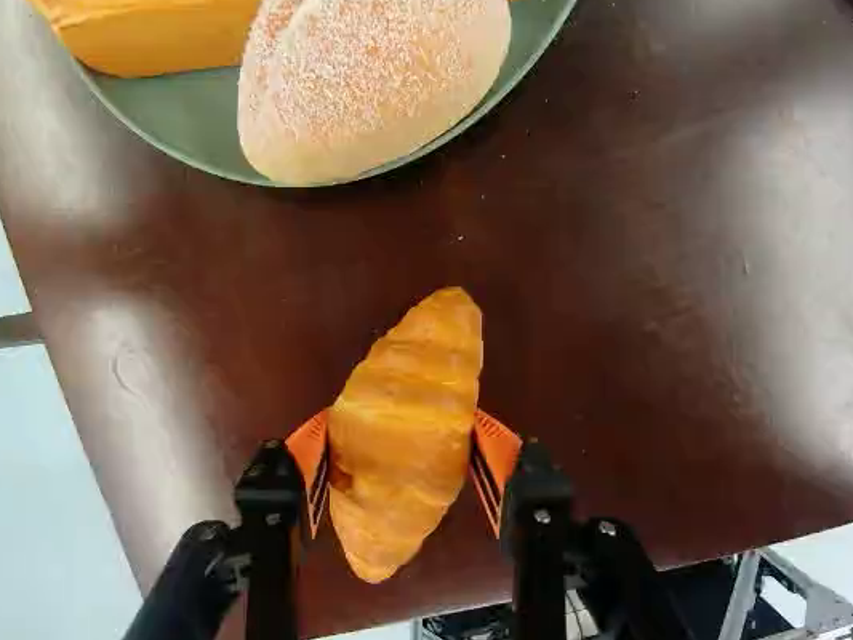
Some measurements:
Depth to the croissant, please. (Unit: inches) Tell me briefly.
Close to 5.9 inches.
What's the croissant's width in inches? Tell me briefly.
Around 2.3 inches across.
What's the physical length of the croissant in inches? Tell me briefly.
Around 5.0 inches long.
